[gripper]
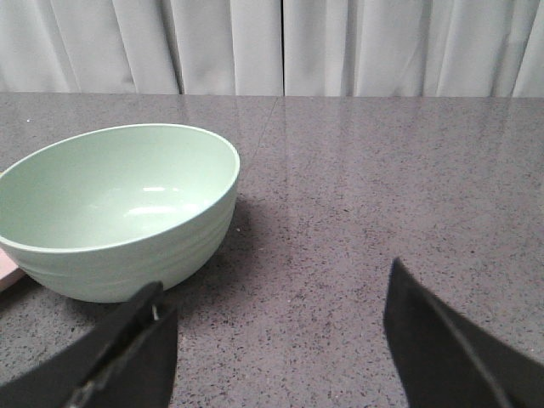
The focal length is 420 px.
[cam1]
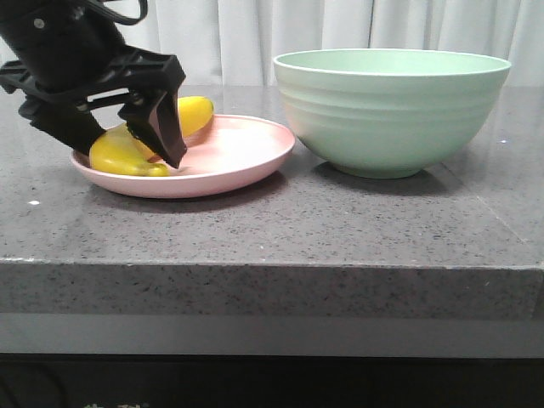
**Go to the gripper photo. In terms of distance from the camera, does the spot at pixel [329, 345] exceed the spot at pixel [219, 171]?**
No

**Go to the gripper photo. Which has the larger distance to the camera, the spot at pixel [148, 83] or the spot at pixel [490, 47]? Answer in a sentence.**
The spot at pixel [148, 83] lies farther out.

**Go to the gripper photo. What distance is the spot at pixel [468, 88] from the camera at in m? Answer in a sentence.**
I'd say 0.708 meters.

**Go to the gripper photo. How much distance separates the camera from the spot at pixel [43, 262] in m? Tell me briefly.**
Roughly 0.265 meters.

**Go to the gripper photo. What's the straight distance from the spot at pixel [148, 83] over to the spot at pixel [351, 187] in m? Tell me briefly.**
Somewhere around 0.480 meters.

